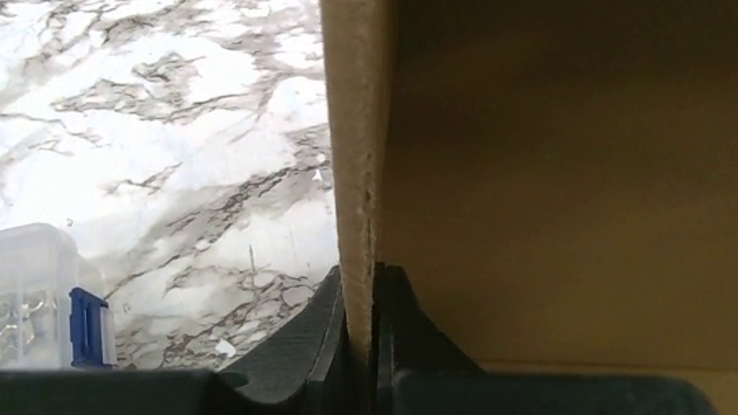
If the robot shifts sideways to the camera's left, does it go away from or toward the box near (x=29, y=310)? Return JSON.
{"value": "toward"}
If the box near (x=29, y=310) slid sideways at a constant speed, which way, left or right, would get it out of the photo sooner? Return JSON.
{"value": "left"}
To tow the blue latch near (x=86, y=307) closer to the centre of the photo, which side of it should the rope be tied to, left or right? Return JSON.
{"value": "right"}
